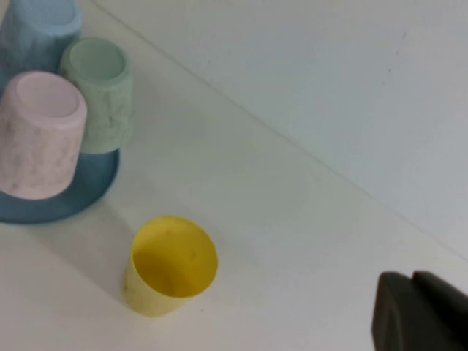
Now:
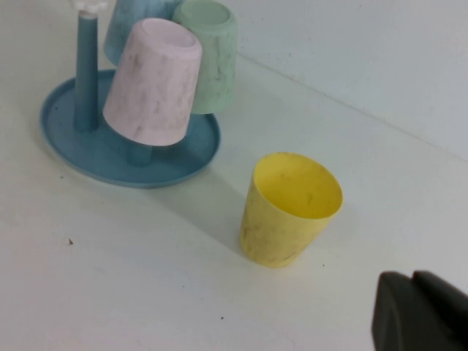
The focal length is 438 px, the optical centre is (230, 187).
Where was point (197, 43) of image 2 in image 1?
[81, 105]
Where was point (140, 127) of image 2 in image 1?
[16, 184]
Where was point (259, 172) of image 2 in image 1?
[142, 236]
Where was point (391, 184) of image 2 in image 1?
[285, 216]
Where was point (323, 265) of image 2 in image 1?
[201, 311]
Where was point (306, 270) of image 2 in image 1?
[184, 317]
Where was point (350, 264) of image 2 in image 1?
[228, 308]
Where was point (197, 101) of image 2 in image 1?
[88, 145]
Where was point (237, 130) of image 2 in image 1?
[141, 151]
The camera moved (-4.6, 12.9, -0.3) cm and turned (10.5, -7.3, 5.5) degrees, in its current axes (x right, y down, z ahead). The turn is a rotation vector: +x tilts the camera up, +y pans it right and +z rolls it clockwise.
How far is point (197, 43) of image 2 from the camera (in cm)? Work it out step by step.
Same point in image 1: (81, 105)
Lens distortion: small
With the camera's turn undone = (81, 105) rotated by (-10.5, 7.3, -5.5) degrees = (140, 199)
Shift in y = 199 - 43 = 156 px
Pixels from centre = 199 - 187 = 12 px
Depth = (focal length × move down - pixels from centre × move ahead) / shift = (438 × 12.9 - 12 × (-0.3)) / 156 = (5650.2 - (-3.6)) / 156 = 5653.8 / 156 = 36.2 cm
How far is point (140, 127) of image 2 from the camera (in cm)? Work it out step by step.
Same point in image 1: (16, 184)
Lens distortion: small
With the camera's turn undone = (16, 184) rotated by (-10.5, 7.3, -5.5) degrees = (83, 281)
Shift in y = 281 - 127 = 154 px
Pixels from centre = 281 - 187 = 94 px
Depth = (focal length × move down - pixels from centre × move ahead) / shift = (438 × 12.9 - 94 × (-0.3)) / 154 = (5650.2 - (-28.2)) / 154 = 5678.4 / 154 = 36.9 cm
